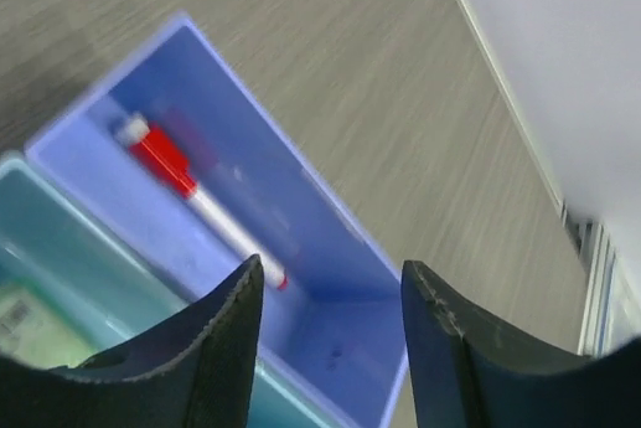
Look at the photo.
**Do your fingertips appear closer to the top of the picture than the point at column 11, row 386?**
Yes.

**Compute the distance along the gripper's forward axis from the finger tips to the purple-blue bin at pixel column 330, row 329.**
3.2 centimeters from the fingertips.

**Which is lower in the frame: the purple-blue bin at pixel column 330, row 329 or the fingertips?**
The purple-blue bin at pixel column 330, row 329 is lower in the frame.

